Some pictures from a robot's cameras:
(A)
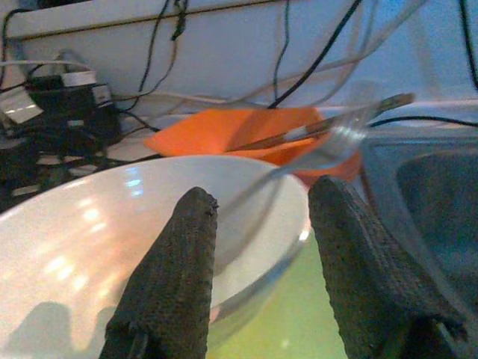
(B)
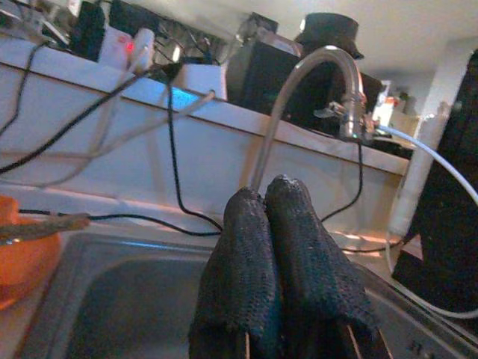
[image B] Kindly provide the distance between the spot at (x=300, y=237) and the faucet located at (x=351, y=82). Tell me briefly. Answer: Roughly 32.7 cm.
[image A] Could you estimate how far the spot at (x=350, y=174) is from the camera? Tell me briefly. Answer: Close to 33.8 cm.
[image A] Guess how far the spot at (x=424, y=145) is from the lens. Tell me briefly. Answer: 40.4 cm.
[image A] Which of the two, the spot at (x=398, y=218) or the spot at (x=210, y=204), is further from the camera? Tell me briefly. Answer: Looks like the spot at (x=398, y=218).
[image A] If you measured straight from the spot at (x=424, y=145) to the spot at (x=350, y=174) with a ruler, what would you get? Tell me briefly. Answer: About 14.6 cm.
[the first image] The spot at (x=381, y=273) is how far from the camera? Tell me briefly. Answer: About 6.0 cm from the camera.
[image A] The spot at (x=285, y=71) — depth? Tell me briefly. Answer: The camera is 47.0 cm from the spot at (x=285, y=71).
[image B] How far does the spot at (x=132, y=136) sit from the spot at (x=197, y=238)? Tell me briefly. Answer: It comes to 20.4 cm.
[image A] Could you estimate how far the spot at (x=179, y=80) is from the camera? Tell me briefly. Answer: I'd say 53.0 cm.
